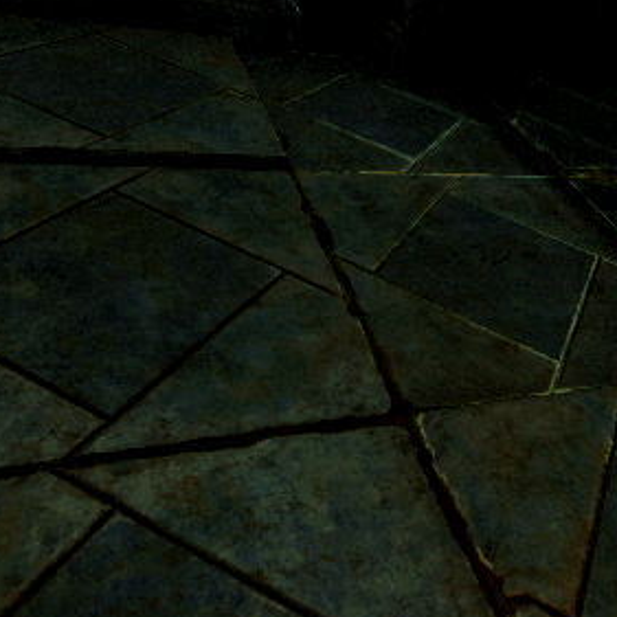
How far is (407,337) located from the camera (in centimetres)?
160

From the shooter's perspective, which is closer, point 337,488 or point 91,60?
point 337,488

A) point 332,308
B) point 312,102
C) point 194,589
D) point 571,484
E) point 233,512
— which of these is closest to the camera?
point 194,589

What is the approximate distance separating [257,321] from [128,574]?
1.89 ft

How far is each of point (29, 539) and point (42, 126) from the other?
45.6 inches

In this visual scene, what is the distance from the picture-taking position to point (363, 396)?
1.45 metres

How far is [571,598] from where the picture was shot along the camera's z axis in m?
1.16

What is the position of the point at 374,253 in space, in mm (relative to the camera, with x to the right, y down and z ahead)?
(176, -152, 1812)

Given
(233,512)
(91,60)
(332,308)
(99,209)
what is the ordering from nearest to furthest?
1. (233,512)
2. (332,308)
3. (99,209)
4. (91,60)

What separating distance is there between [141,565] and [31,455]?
0.26 m

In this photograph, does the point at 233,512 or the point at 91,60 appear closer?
the point at 233,512

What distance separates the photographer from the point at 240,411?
137 centimetres

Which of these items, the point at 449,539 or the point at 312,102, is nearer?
the point at 449,539

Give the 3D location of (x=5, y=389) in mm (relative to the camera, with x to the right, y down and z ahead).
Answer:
(-517, 126, 1311)

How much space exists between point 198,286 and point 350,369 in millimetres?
387

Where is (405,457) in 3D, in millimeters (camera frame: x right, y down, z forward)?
(185, 265, 1354)

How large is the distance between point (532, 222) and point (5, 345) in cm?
146

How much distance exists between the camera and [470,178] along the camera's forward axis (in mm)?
2222

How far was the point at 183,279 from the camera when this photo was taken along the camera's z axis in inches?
63.1

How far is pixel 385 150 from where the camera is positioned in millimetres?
2314

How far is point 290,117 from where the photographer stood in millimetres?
2358

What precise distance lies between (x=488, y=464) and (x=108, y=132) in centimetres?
131

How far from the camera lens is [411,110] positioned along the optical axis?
8.54ft
